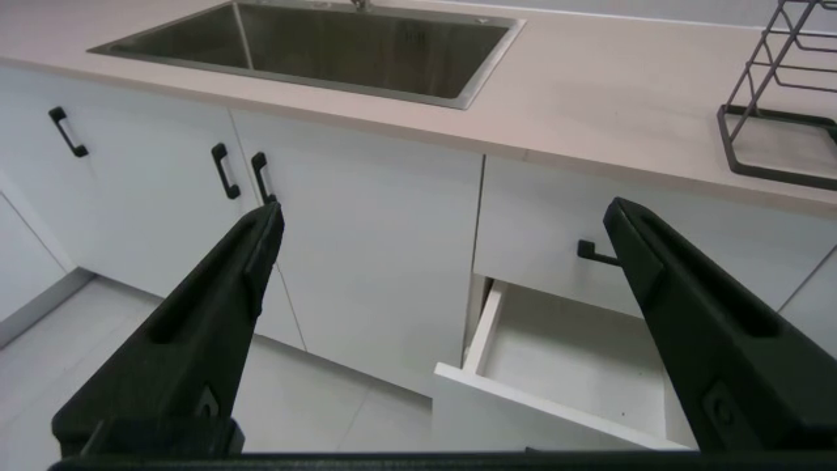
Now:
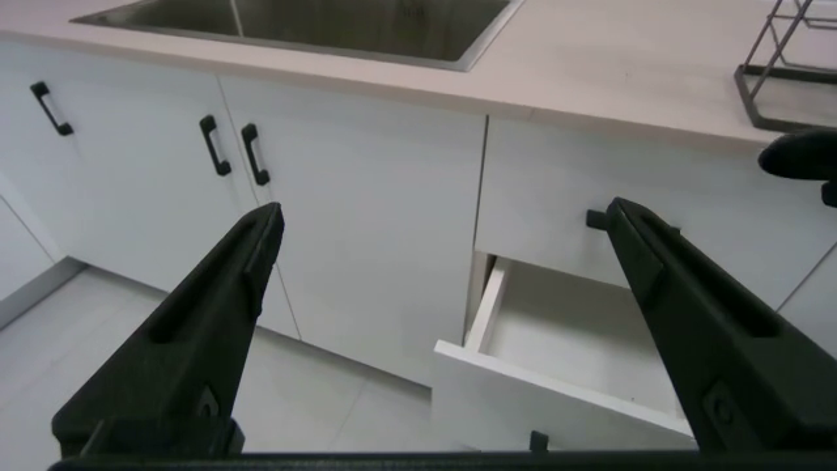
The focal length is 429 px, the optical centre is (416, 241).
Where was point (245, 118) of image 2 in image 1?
[255, 147]
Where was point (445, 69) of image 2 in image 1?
[444, 107]
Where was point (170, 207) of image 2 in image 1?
[181, 225]
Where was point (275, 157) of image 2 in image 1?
[283, 184]
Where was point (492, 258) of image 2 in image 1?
[489, 281]
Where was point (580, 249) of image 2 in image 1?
[572, 275]
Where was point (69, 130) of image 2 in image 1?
[85, 152]
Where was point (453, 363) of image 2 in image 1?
[452, 384]
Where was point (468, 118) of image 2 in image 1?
[466, 156]
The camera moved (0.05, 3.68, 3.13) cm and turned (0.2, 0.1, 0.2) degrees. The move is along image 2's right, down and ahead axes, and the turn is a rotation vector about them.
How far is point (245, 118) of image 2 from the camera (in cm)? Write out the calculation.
Same point in image 1: (255, 147)
Lens distortion: small
With the camera's turn undone = (255, 147) rotated by (-0.2, -0.1, -0.2) degrees = (254, 149)
Parallax in y = 149 − 118 = 31 px
Pixels from centre = 149 − 241 = -92 px
Depth = (focal length × move down − pixels from centre × move ahead) ÷ parallax = (429 × 3.68 − (-92) × 3.13) ÷ 31 = (1578.72 − (-287.96)) ÷ 31 = 1866.68 ÷ 31 = 60.2 cm
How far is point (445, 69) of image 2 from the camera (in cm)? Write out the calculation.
Same point in image 1: (444, 107)
Lens distortion: small
With the camera's turn undone = (444, 107) rotated by (-0.2, -0.1, -0.2) degrees = (443, 109)
Parallax in y = 109 − 69 = 40 px
Pixels from centre = 109 − 241 = -132 px
Depth = (focal length × move down − pixels from centre × move ahead) ÷ parallax = (429 × 3.68 − (-132) × 3.13) ÷ 40 = (1578.72 − (-413.16)) ÷ 40 = 1991.88 ÷ 40 = 49.8 cm
